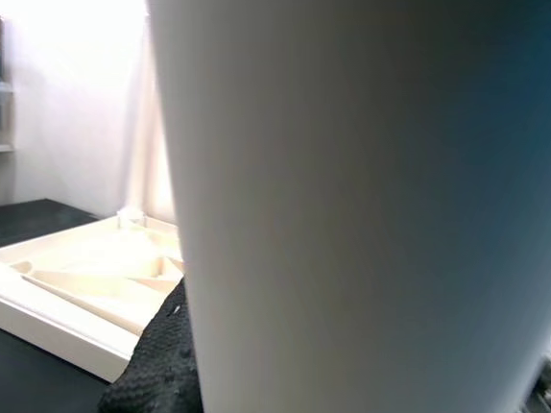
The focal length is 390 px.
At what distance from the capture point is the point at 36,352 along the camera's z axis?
411 millimetres

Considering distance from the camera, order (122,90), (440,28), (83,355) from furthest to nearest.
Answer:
(122,90) > (83,355) > (440,28)

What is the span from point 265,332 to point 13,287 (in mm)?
494

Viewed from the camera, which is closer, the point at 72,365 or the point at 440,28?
the point at 440,28

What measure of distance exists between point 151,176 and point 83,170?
0.175 m

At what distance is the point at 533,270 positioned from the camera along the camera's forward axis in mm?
48

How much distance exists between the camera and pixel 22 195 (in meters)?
0.898

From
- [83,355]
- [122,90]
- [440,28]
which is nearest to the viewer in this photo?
[440,28]

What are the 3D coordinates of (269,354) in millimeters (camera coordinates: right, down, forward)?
(-1, 22, 56)

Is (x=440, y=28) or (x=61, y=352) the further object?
(x=61, y=352)

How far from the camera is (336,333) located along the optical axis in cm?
5.3

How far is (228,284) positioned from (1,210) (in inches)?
35.04

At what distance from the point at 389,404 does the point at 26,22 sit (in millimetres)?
1023

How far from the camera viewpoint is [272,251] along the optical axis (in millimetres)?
51

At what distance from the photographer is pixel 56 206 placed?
83.5 centimetres

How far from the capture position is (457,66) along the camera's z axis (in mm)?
41

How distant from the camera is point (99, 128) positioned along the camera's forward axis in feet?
2.636

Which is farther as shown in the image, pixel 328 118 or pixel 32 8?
pixel 32 8

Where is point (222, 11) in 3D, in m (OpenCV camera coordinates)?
(-0.006, -0.022, 0.044)

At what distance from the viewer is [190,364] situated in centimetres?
7.0

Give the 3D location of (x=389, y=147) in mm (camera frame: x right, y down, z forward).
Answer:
(13, -7, 44)

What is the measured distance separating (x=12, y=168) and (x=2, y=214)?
0.654ft

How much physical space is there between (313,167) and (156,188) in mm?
777
